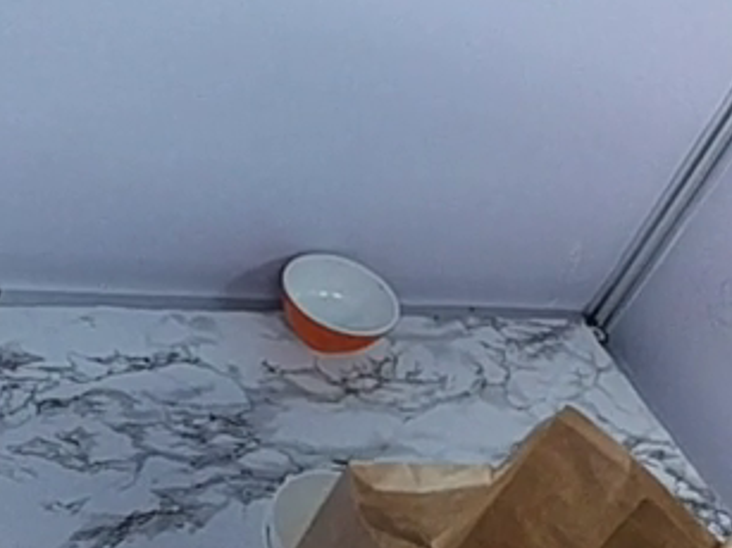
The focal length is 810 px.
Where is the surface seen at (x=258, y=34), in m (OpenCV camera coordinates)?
(-0.092, -0.197, 0.646)

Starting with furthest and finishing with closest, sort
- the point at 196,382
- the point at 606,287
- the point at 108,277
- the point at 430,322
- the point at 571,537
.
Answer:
1. the point at 606,287
2. the point at 430,322
3. the point at 108,277
4. the point at 196,382
5. the point at 571,537

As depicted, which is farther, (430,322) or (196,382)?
(430,322)

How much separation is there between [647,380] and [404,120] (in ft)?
1.671

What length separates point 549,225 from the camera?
927 mm

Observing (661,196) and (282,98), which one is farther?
(661,196)

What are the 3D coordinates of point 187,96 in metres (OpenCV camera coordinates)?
(-0.152, -0.148, 0.658)

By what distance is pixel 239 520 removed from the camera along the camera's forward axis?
58.9cm

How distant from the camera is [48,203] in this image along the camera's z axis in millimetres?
671

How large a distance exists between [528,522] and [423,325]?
0.541 meters

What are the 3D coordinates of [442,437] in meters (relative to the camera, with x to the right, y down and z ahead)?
(0.071, 0.154, 0.748)

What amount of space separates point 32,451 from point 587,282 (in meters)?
0.725

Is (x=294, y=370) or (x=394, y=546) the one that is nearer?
(x=394, y=546)

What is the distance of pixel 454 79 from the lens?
74.5cm

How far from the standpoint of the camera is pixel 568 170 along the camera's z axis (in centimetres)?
88.0

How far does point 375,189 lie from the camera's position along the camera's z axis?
79.8 cm

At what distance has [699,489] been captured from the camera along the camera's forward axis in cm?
82.4

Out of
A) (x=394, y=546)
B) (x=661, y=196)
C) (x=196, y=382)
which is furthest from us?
(x=661, y=196)

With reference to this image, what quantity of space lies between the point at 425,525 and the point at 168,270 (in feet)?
1.759

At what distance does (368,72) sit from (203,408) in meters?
0.325

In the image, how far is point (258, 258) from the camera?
80.2cm

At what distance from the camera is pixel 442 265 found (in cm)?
90.7
